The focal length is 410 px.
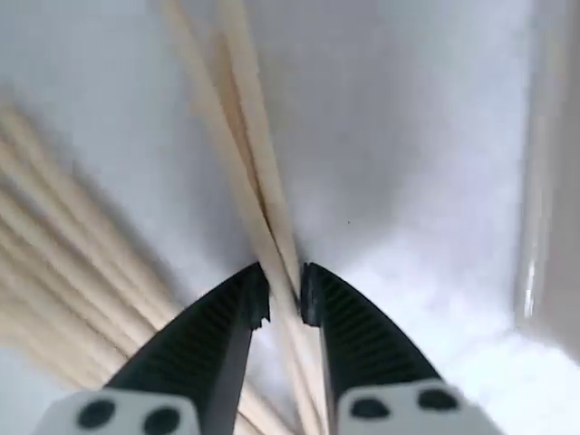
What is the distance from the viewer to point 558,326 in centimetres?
14.2

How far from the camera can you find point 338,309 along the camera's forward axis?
106mm

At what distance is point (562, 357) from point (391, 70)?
0.396ft

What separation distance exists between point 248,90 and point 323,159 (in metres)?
0.028

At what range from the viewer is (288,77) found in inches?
4.24

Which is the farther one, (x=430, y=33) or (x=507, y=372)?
(x=507, y=372)

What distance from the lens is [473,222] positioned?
0.417 ft

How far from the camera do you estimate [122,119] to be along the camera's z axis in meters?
0.108

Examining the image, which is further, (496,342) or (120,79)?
(496,342)

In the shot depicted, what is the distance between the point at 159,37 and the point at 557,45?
0.105 metres

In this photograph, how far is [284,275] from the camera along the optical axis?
126 millimetres

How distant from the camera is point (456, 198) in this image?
0.124 metres

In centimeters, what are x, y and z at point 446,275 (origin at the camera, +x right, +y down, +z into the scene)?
(4.8, 1.9, 13.4)

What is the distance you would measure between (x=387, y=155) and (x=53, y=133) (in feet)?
0.296

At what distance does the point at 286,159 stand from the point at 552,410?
0.143m

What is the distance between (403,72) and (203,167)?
6.0 centimetres

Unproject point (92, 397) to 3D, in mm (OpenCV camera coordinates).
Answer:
(-39, 34, 77)

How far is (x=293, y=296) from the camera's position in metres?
0.129

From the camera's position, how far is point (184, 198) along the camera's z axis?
116 mm

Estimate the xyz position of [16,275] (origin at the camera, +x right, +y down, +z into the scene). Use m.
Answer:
(-0.081, 0.016, 0.118)
